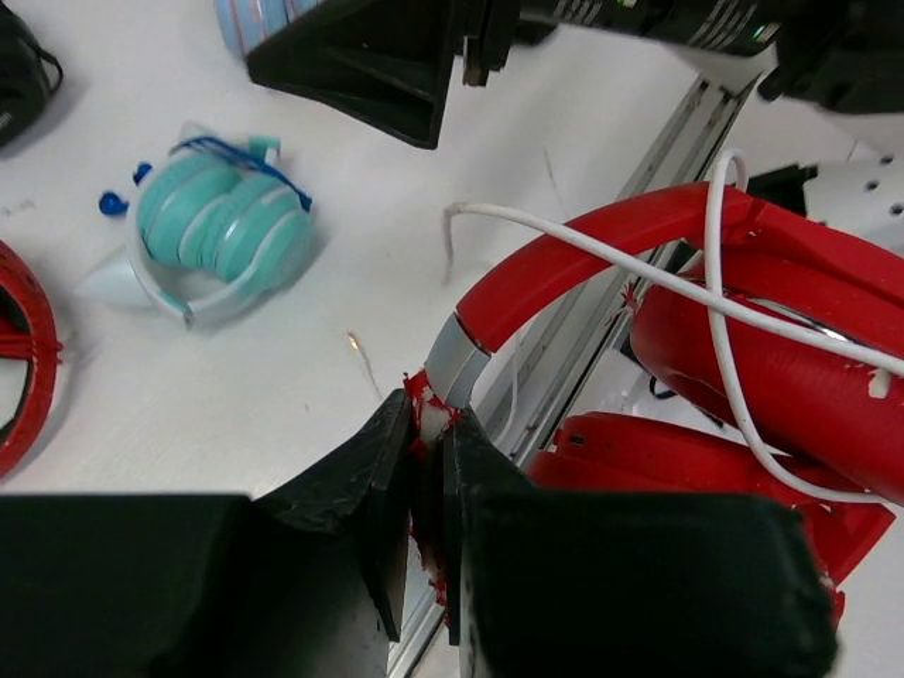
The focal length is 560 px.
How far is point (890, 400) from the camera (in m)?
0.110
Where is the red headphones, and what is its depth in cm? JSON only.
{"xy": [26, 318], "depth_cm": 35.4}
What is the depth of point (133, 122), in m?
0.465
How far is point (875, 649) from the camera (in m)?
0.458
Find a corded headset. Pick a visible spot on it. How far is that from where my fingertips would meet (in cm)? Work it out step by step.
Where the fingertips would meet: at (429, 406), depth ≈ 14.9 cm
Corded headset: at (215, 211), depth ≈ 38.3 cm
Forward = object depth − fingertip depth = 38.3 − 14.9 = 23.4 cm
Right of the fingertips ≈ -15.8 cm
Down from the fingertips ≈ -10.9 cm
Straight-line distance = √(forward² + right² + down²) = √(23.4² + (-15.8)² + (-10.9)²) = 30.3 cm
